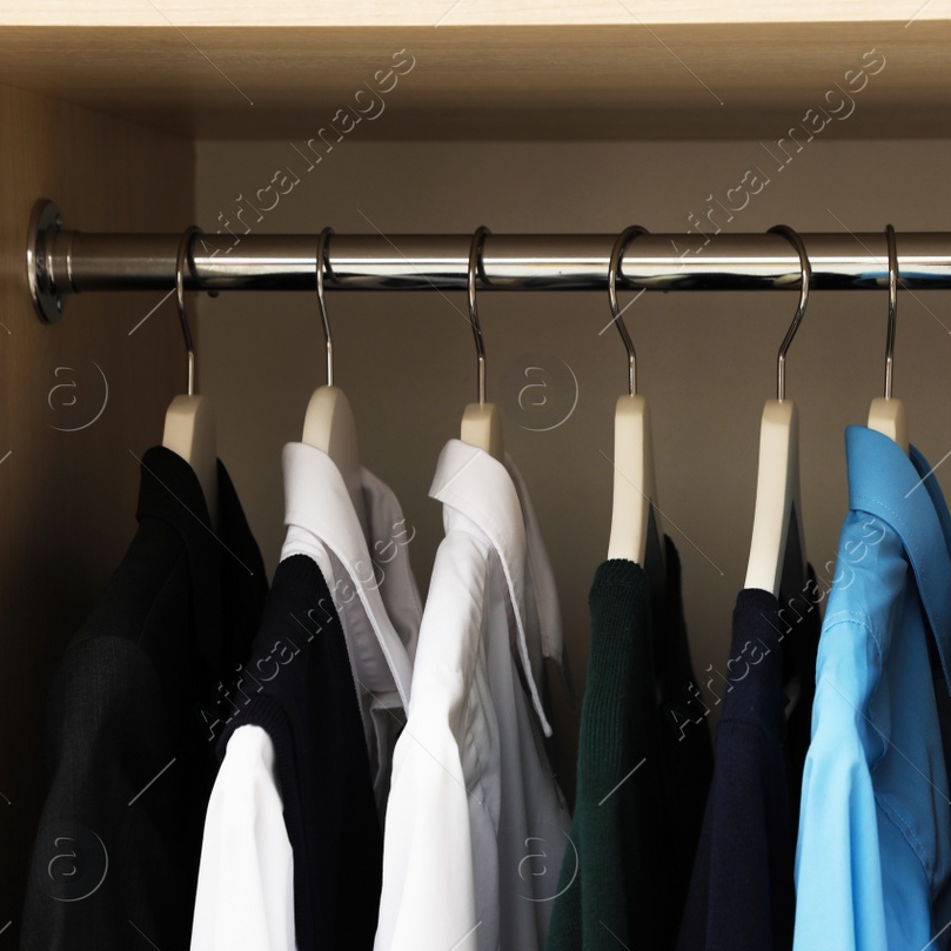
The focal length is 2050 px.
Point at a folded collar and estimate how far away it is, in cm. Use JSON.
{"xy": [507, 538], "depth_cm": 82.6}
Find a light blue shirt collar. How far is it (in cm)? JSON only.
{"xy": [923, 540], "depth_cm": 79.8}
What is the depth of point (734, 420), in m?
1.039
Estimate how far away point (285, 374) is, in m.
1.049
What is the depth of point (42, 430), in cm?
88.2
